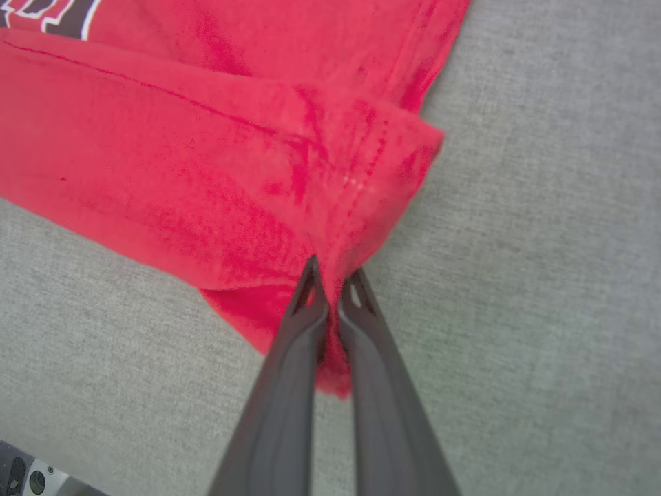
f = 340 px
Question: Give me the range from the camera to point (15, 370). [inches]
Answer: It's 6.0 inches away.

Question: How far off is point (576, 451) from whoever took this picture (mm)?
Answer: About 115 millimetres.

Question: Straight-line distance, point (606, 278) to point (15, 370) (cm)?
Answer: About 25.3 centimetres.

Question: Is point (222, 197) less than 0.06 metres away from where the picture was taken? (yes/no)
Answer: No.

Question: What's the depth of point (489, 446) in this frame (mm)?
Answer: 119 millimetres or so.

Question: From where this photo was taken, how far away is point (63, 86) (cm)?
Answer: Close to 13.9 centimetres.

